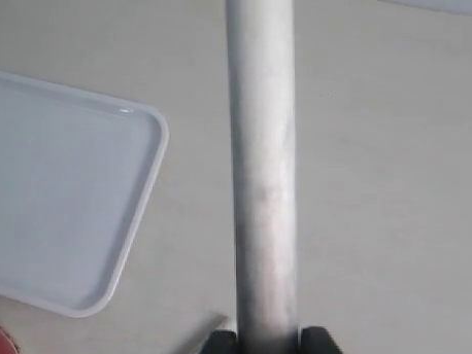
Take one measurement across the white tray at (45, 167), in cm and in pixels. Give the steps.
Physical size ≈ 20.0 cm
Opposite edges: (5, 295), (54, 85)
Size in the image = √((54 − 5)² + (295 − 85)²) = 216 px
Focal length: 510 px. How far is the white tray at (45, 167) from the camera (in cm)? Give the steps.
Distance from the camera = focal length × physical size ÷ size in the image = 510 × 20.0 ÷ 216 = 47.2 cm
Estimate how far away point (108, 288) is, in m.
0.43
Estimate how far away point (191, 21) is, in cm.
48.8
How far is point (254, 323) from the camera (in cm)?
10.4
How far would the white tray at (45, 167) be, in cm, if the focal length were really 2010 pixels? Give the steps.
Distance from the camera = focal length × physical size ÷ size in the image = 2010 × 20.0 ÷ 216 = 186.1 cm
